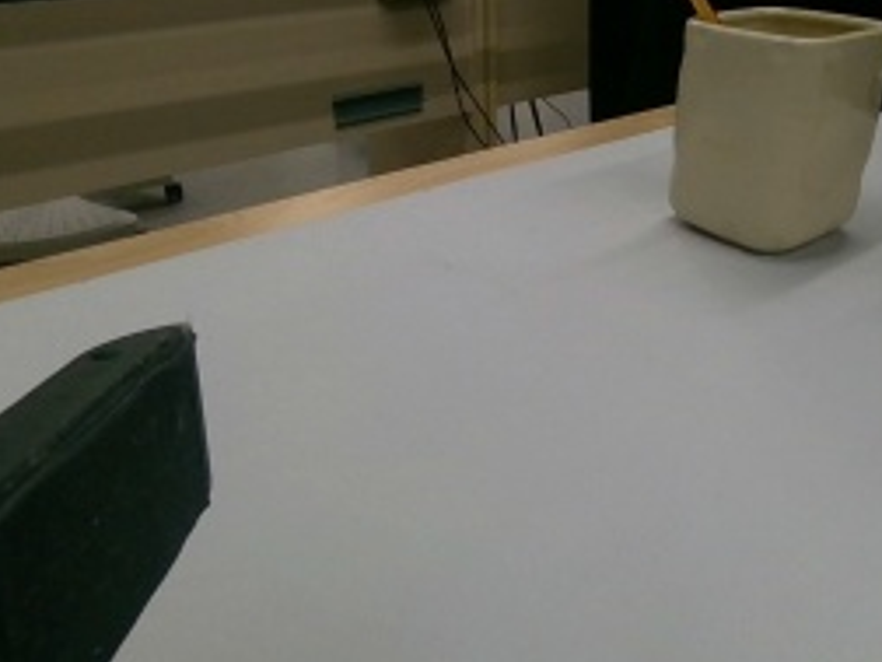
Input: Width across the cup, please. Answer in mm.
Output: 97 mm.
Input: Say the depth of the cup. Answer in mm.
Output: 342 mm.
